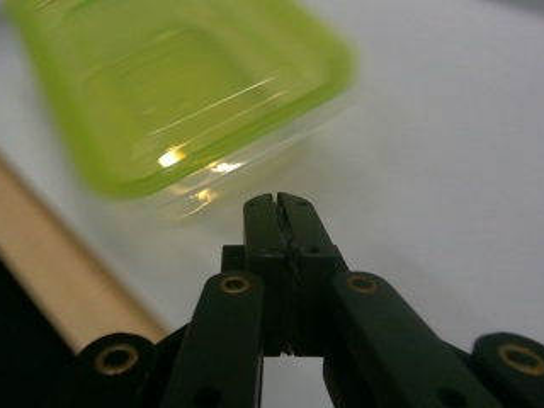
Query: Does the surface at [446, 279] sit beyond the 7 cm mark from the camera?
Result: yes
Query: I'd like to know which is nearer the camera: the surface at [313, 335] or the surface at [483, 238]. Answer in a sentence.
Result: The surface at [313, 335] is nearer.
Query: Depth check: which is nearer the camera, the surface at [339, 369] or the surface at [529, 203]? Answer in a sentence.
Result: Pretty sure it's the surface at [339, 369].
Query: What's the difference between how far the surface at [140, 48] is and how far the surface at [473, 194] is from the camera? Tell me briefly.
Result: Close to 6.0 cm.
